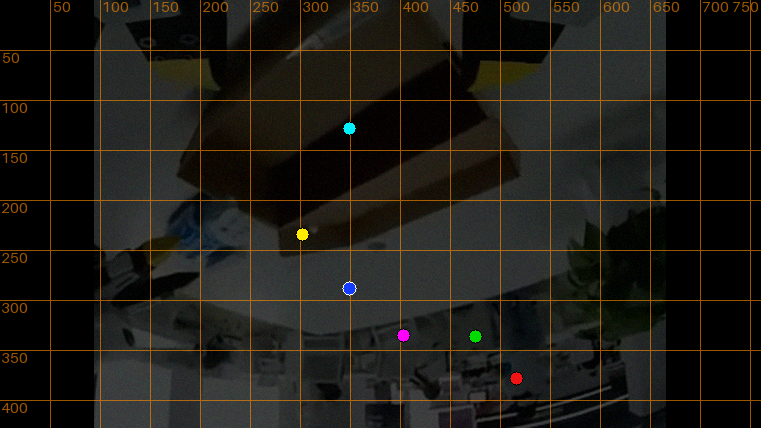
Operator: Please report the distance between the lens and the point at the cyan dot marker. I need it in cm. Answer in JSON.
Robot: {"estimate_cm": 36.0}
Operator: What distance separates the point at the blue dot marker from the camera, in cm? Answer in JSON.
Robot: {"estimate_cm": 83.3}
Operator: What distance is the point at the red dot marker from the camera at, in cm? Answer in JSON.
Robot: {"estimate_cm": 219.7}
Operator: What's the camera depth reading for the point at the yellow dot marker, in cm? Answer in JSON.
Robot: {"estimate_cm": 42.4}
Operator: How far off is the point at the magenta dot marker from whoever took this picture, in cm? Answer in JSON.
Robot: {"estimate_cm": 265.5}
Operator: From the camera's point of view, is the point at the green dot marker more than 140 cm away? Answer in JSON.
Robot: {"estimate": true}
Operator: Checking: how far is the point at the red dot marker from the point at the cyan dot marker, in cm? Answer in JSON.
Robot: {"estimate_cm": 269.7}
